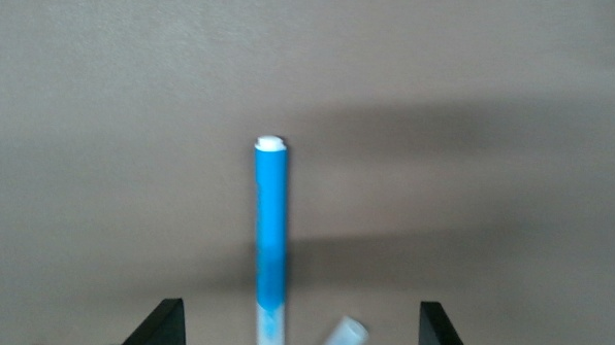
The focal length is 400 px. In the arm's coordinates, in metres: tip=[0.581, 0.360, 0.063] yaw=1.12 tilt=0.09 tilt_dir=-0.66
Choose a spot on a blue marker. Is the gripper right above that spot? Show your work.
Blue marker: pixel (270, 241)
Where the gripper would land: (315, 244)
Offset right in the image: about -0.024 m
Offset up in the image: about 0.006 m
Image right, in the arm's axes = (cos(yaw), sin(yaw)) = (cos(1.12), sin(1.12)) = (0.436, 0.900)
Image up, in the arm's axes = (-sin(yaw), cos(yaw)) = (-0.900, 0.436)
Move = offset right * image right + offset up * image up = -0.024 * (0.436, 0.900) + 0.006 * (-0.900, 0.436) = (-0.016, -0.019) m
Target = tip + move = (0.581, 0.360) + (-0.016, -0.019) = (0.565, 0.341) m
Distance to move = sqrt((-0.016)^2 + (-0.019)^2) = 0.025 m
Lined up (within 0.02 m)? 0.025 >= 0.02, so no
